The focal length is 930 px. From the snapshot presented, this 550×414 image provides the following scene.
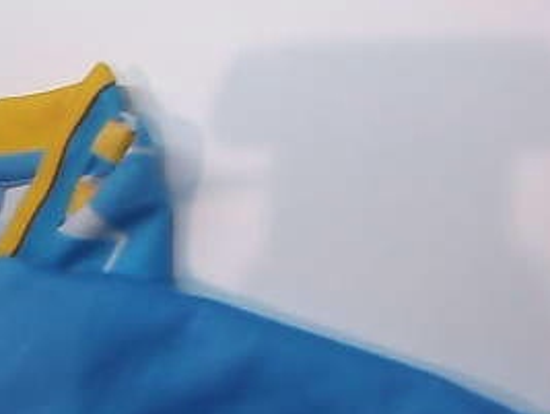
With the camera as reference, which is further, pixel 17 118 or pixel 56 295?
pixel 17 118

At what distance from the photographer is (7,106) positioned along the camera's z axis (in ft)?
0.938

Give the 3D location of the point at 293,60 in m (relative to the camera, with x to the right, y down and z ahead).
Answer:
(0.005, -0.039, 0.249)

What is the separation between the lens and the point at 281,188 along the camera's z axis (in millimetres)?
244

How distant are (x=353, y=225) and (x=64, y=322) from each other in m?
0.076

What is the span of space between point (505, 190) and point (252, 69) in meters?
0.077

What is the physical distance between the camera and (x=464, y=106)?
0.226 metres

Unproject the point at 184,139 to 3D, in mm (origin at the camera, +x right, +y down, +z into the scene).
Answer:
(-25, -19, 261)

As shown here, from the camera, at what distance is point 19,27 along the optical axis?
29.8 centimetres

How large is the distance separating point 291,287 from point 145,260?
0.127ft

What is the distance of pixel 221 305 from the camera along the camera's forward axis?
0.752ft

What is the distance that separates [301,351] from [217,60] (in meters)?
0.088

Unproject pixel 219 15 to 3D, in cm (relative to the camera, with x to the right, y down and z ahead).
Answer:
(-1.6, -5.4, 26.3)

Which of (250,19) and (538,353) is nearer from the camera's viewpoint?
(538,353)

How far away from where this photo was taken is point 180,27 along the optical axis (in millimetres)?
269

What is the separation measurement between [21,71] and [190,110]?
68 millimetres

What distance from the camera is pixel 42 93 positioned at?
28.4 cm

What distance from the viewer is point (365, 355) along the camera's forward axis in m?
0.213

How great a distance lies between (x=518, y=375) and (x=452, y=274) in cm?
2.6

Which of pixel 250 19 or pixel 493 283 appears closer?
pixel 493 283

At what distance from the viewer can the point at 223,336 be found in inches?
8.86
